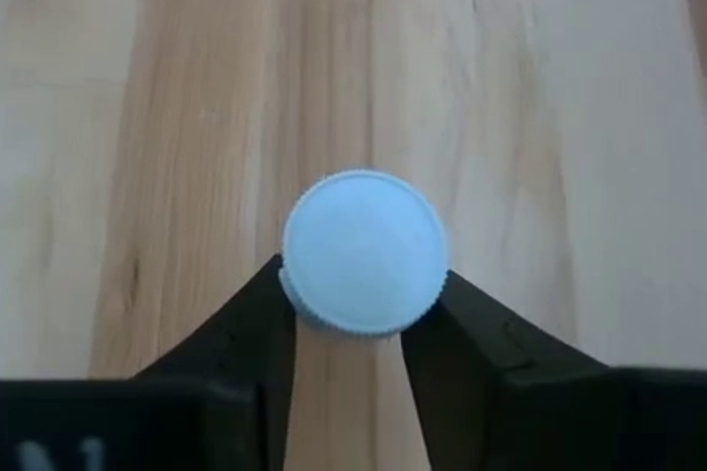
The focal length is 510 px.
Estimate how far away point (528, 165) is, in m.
0.147
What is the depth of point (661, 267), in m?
0.137
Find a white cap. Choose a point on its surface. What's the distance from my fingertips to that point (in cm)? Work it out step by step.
Where the fingertips would meet: pixel (343, 275), depth ~ 10.9 cm
White cap: pixel (365, 251), depth ~ 7.8 cm
Forward = object depth - fingertip depth = 7.8 - 10.9 = -3.1 cm
Right of the fingertips ~ 0.0 cm
Down from the fingertips ~ -0.9 cm
Distance = sqrt(forward**2 + right**2 + down**2) = sqrt((-3.1)**2 + 0.0**2 + (-0.9)**2) = 3.2 cm
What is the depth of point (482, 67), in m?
0.156
